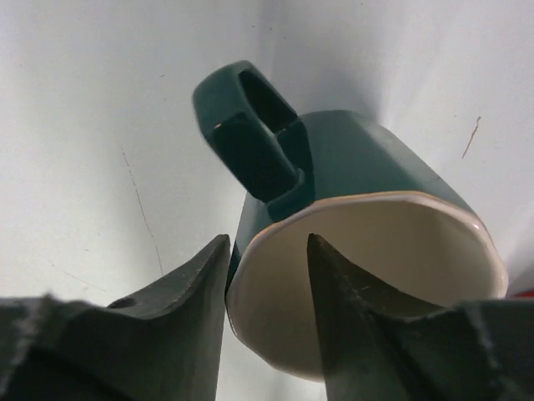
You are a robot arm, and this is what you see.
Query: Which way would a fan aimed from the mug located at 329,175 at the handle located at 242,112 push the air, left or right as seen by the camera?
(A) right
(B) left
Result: B
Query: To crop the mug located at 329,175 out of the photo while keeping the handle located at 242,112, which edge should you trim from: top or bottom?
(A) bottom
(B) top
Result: A
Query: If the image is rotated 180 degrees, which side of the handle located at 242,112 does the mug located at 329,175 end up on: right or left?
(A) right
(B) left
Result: B
